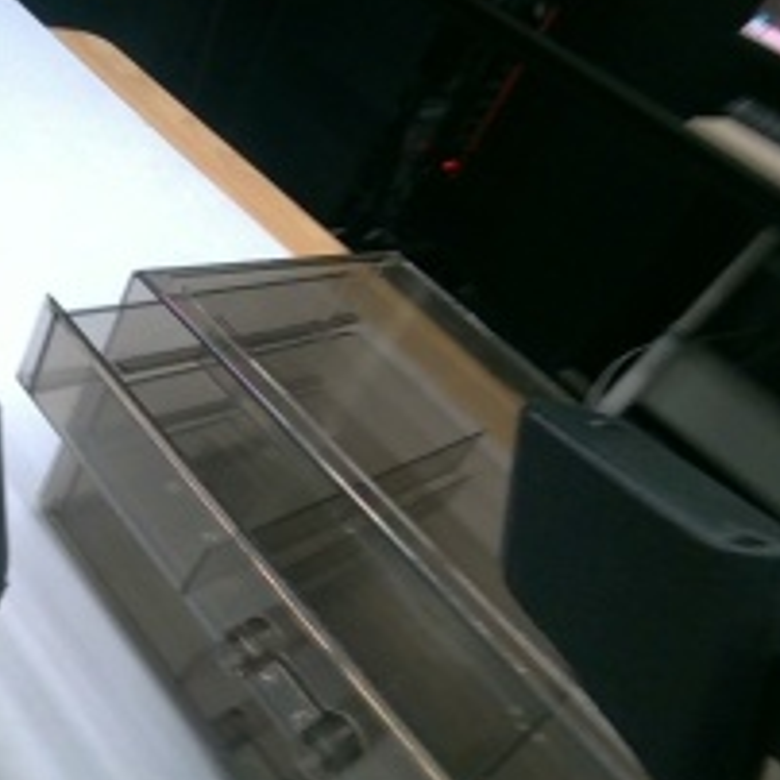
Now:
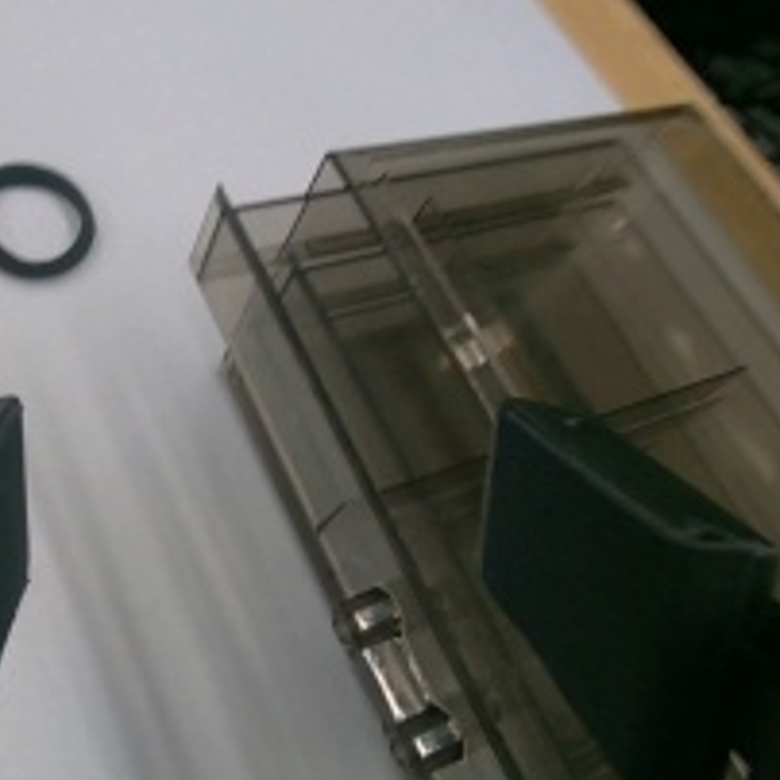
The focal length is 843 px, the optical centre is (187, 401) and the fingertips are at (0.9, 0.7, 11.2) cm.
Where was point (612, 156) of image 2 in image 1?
[349, 284]
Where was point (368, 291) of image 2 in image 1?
[189, 411]
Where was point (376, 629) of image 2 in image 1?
[262, 653]
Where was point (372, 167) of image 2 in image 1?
[174, 283]
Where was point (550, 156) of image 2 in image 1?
[306, 281]
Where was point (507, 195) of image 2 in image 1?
[277, 323]
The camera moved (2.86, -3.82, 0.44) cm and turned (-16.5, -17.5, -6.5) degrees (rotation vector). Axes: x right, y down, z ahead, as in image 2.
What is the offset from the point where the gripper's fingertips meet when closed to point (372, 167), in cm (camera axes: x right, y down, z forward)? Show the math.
In image 1: (174, 283)
Lens distortion: small
Corrected for the turn = (174, 283) rotated by (16.5, 17.5, 6.5) degrees = (482, 18)
Parallax in y = 18 - 167 = -149 px
Pixels from centre = 18 - 401 = -383 px
Depth = (focal length · move down - pixels from centre · move ahead) / parallax = (843 · (-3.82) - (-383) · 0.44) / (-149) = (-3220.26 - (-168.52)) / (-149) = -3051.74 / (-149) = 20.5 cm
Right of the camera = (x - centre x) · depth / focal length = (372 - 187) · 20.5 / 843 = 4.5 cm
Down from the camera = (y - centre y) · depth / focal length = (167 - 401) · 20.5 / 843 = -5.7 cm
From the fingertips = (right, down, depth) - fingertips = (4.5, -5.7, 20.5) - (0.9, 0.7, 11.2) = (3.6, -6.4, 9.3) cm
Would the fingertips close on that exact spot? no
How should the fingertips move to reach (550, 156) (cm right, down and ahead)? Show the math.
In image 1: (306, 281)
Lens distortion: small
Corrected for the turn = (306, 281) rotated by (16.5, 17.5, 6.5) degrees = (648, 20)
Parallax in y = 20 - 156 = -136 px
Pixels from centre = 20 - 401 = -381 px
Depth = (focal length · move down - pixels from centre · move ahead) / parallax = (843 · (-3.82) - (-381) · 0.44) / (-136) = (-3220.26 - (-167.64)) / (-136) = -3052.62 / (-136) = 22.4 cm
Right of the camera = (x - centre x) · depth / focal length = (550 - 187) · 22.4 / 843 = 9.6 cm
Down from the camera = (y - centre y) · depth / focal length = (156 - 401) · 22.4 / 843 = -6.5 cm
From the fingertips = (right, down, depth) - fingertips = (9.6, -6.5, 22.4) - (0.9, 0.7, 11.2) = (8.7, -7.2, 11.2) cm
Would the fingertips close on that exact spot? no
